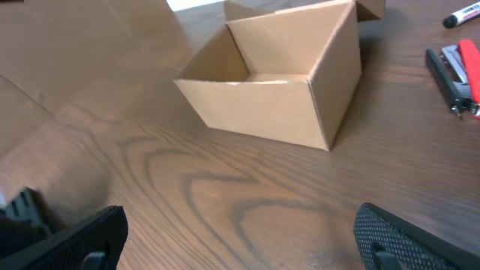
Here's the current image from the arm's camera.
How much lateral travel brings the tool tip in line with the red-and-black stapler at [455, 70], in inches? -> 8.7 inches to the right
In this wrist-cam shot, should you move up or down to point straight at the marker at [466, 14]? -> up
What's the camera's distance to the box at [294, 101], in inches? -> approximately 8.9 inches
